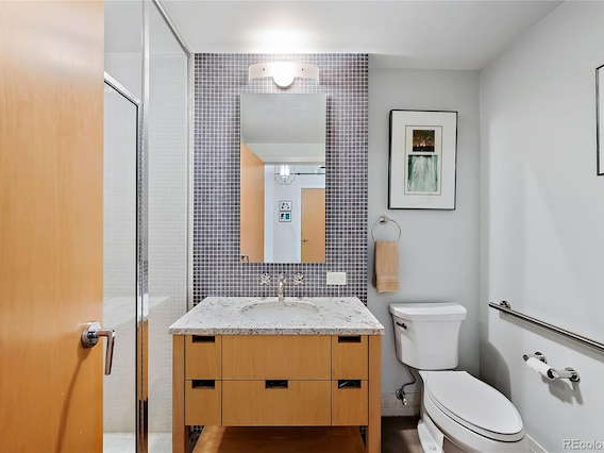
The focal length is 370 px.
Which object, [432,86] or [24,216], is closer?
[24,216]

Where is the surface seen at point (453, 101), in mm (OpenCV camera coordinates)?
(1067, -882, 2650)

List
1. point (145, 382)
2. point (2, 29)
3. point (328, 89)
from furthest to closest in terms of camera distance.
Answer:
point (328, 89)
point (145, 382)
point (2, 29)

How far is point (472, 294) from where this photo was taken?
2.66 metres

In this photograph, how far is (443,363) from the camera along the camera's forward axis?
2369mm

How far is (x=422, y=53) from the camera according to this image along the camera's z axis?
7.83 feet

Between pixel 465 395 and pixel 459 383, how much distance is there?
0.12 m

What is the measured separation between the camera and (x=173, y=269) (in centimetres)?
217

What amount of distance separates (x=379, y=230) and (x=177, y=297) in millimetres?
1410

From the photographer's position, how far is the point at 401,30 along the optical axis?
2105mm

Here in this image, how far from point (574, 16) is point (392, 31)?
2.78 ft

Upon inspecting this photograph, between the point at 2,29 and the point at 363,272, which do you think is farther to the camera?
the point at 363,272

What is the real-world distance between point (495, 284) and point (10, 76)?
104 inches

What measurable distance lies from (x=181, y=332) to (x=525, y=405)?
1964mm

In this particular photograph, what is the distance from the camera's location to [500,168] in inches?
95.1

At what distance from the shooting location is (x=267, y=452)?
6.28 ft

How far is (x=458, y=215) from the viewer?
2659 mm

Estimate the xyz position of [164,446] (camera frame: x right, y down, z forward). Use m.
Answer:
(-0.72, 1.15, 1.93)

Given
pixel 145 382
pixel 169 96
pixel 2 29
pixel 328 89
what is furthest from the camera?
pixel 328 89

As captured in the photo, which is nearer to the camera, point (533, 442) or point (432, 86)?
point (533, 442)

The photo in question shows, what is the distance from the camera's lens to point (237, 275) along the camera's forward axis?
236 cm

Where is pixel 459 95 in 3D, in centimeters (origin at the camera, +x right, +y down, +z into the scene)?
(111, -93, 265)

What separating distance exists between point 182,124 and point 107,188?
3.71ft
